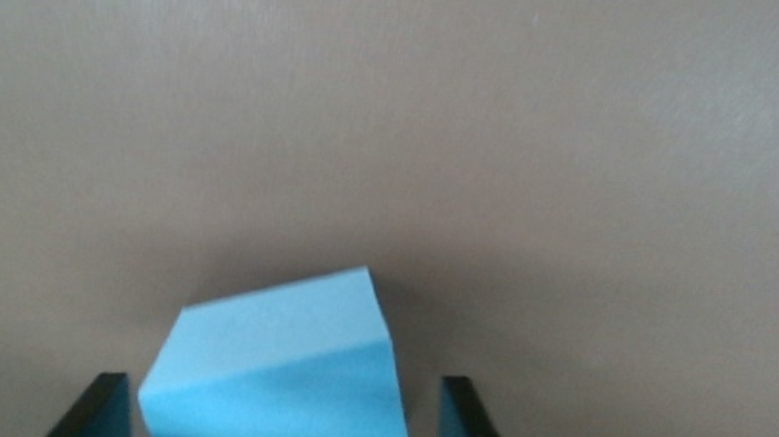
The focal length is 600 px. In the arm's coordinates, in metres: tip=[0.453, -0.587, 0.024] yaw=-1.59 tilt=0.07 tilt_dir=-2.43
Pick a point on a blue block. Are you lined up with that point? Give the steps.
Blue block: at (279, 406)
Going straight down, the gripper lands at: (286, 393)
Gap right in the picture ≈ 0.000 m
Gap up in the picture ≈ 0.010 m (measured parallel to the ground, though from here the point appears below the landing spot)
Picture right, in the arm's axes = (cos(yaw), sin(yaw)) = (cos(-1.59), sin(-1.59)) = (-0.019, -1.000)
Picture up, in the arm's axes = (-sin(yaw), cos(yaw)) = (1.000, -0.019)
Move = gap right * picture right + gap up * picture up = 0.000 * (-0.019, -1.000) + 0.010 * (1.000, -0.019) = (0.010, 0.000) m
New position = tip + move = (0.453, -0.587) + (0.010, 0.000) = (0.463, -0.587) m
Length of the move = sqrt(0.010^2 + 0.000^2) = 0.010 m
Lined up (within 0.02 m)? 0.010 < 0.02, so yes
